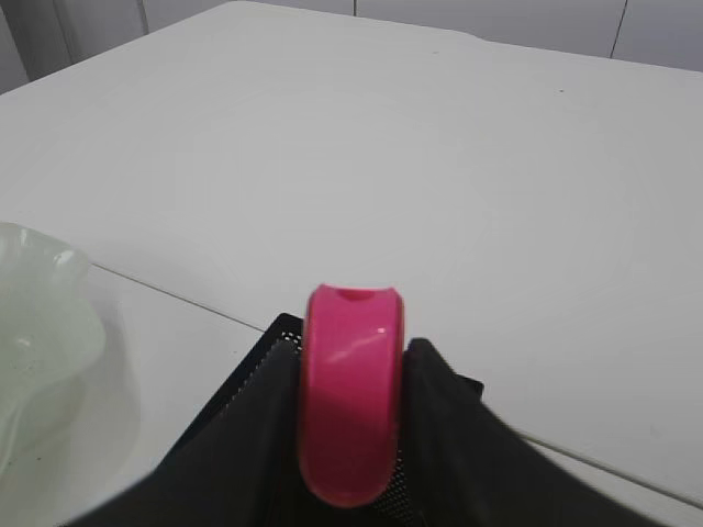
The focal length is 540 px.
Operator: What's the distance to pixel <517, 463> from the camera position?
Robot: Approximately 0.072 meters.
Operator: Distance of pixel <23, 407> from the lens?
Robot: Approximately 0.219 meters.
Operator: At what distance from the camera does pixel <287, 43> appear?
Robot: Approximately 0.756 meters.
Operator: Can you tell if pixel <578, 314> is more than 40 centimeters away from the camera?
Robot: No.
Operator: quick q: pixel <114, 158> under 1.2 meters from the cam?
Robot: Yes.
